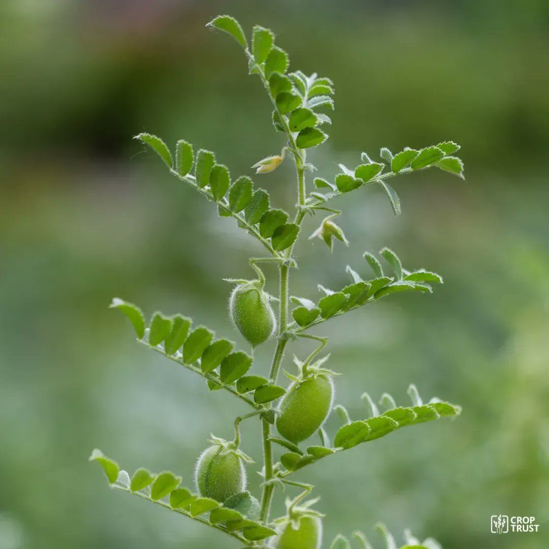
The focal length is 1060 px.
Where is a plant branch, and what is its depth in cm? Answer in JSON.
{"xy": [184, 514], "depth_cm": 31.1}
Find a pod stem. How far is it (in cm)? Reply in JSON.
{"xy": [314, 352], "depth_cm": 31.1}
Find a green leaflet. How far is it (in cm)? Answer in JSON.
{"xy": [229, 28], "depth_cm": 30.1}
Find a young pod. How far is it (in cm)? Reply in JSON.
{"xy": [305, 406], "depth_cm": 31.2}
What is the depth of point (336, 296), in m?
0.31
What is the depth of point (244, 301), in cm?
32.0
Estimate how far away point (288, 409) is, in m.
0.31
